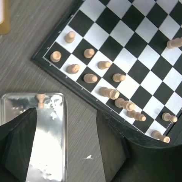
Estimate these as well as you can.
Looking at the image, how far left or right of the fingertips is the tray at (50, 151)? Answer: left by 3.3 centimetres
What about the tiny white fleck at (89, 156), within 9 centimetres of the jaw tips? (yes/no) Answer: no
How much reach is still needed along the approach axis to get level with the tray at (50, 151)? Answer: 3.3 centimetres
